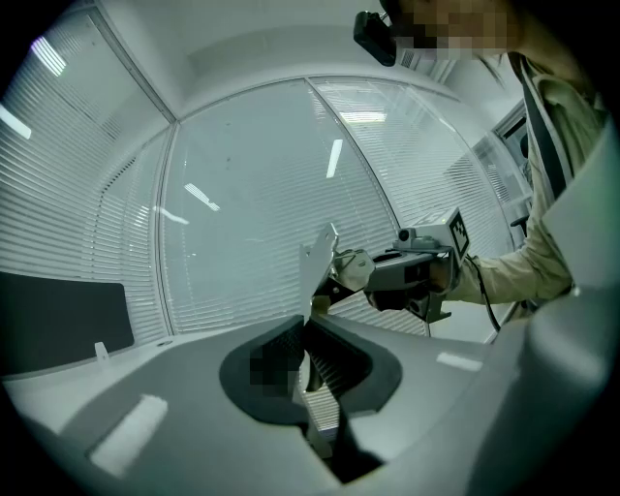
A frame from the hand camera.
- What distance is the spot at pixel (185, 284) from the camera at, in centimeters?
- 55.2 cm.
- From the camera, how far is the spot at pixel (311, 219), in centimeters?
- 57.7 cm.
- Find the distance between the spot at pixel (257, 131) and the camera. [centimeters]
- 68.8 cm.
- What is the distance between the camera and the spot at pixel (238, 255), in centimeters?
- 56.0 cm.
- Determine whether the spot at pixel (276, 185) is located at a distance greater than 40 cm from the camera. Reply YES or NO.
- YES.
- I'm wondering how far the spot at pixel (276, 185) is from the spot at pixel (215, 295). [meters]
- 0.545 m.
